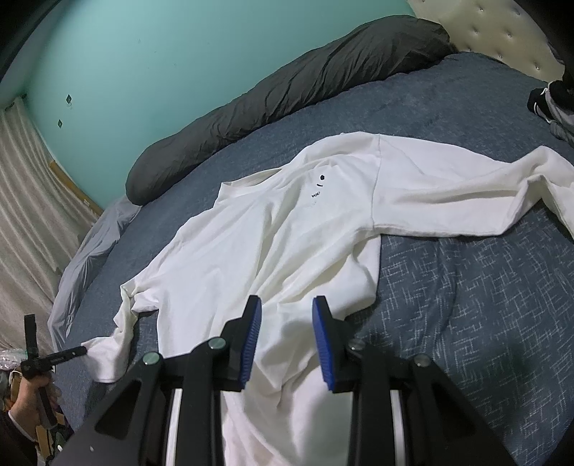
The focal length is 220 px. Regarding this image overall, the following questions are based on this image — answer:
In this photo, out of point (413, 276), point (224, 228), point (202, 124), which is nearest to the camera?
point (413, 276)

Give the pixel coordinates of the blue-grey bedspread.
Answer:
(484,305)

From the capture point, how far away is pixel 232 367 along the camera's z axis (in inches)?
2.72

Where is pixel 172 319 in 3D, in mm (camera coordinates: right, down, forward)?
(-158, 103, 267)

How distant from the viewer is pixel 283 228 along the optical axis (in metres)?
0.26

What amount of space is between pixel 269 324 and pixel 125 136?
1.60 metres

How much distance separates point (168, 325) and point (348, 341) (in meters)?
0.27

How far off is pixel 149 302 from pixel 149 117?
1237 mm

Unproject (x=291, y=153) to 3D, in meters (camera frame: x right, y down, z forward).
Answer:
(0.014, -0.201, 0.455)

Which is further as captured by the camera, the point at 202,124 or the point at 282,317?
the point at 202,124

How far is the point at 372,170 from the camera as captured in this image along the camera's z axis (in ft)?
0.83

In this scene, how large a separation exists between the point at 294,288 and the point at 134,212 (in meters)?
1.33

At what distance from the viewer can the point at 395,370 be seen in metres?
0.06

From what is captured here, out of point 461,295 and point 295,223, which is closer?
point 461,295

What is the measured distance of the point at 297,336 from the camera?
5.57 inches

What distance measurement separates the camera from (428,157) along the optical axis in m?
0.22

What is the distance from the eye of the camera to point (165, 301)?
30.1cm

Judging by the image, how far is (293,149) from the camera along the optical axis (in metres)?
0.48

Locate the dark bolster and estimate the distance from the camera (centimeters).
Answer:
[287,89], 68.7 centimeters
